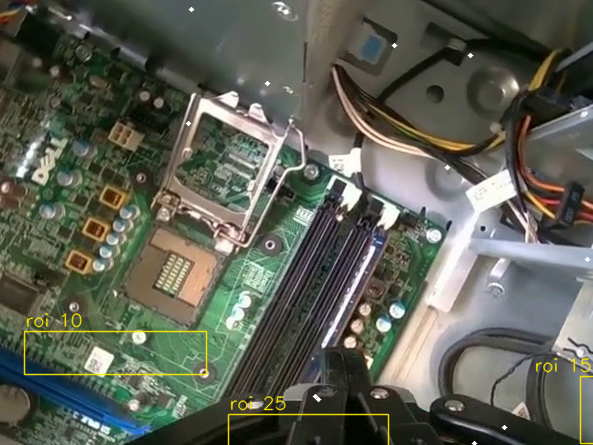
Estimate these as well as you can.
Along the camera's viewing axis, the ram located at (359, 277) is 20.4 centimetres out.
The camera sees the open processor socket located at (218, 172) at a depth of 22.8 centimetres.
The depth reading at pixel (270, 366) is 22.3 centimetres.
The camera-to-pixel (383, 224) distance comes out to 21.6 centimetres.
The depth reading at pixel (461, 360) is 24.3 centimetres.
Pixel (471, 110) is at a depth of 23.9 centimetres.
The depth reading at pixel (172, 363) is 22.9 centimetres.
